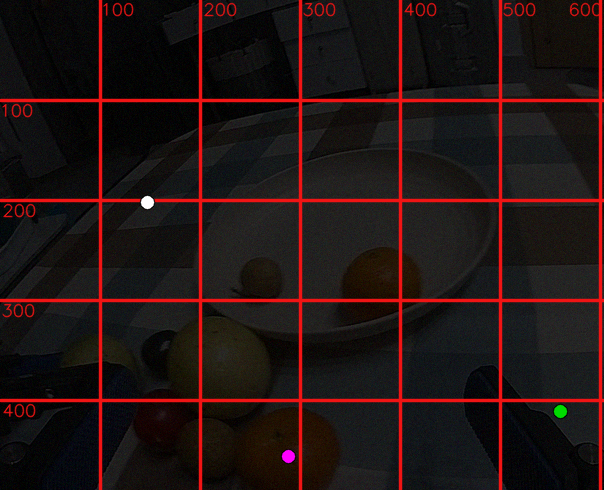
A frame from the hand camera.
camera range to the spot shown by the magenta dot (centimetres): 13
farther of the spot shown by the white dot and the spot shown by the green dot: spot shown by the white dot
